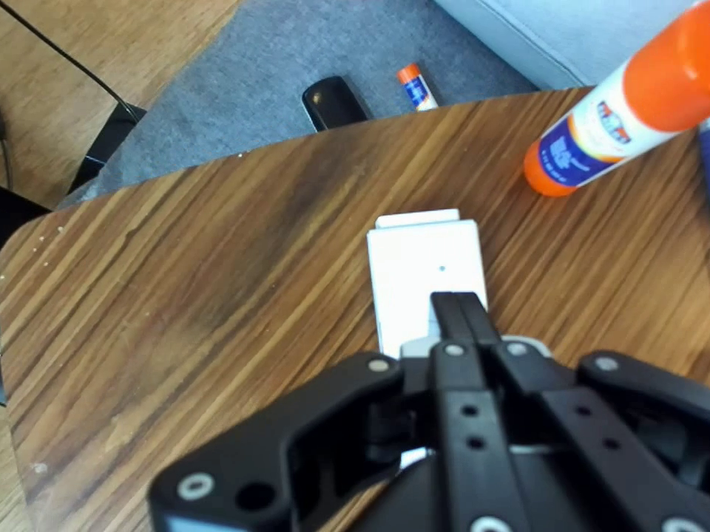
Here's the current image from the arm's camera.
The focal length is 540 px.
- depth of the upright orange-capped glue stick at (589, 140): 181 mm
- depth of the point at (68, 108): 1217 mm
- depth of the point at (102, 223): 223 mm
- depth of the remote at (419, 259): 210 mm
- depth of the point at (627, 130): 163 mm
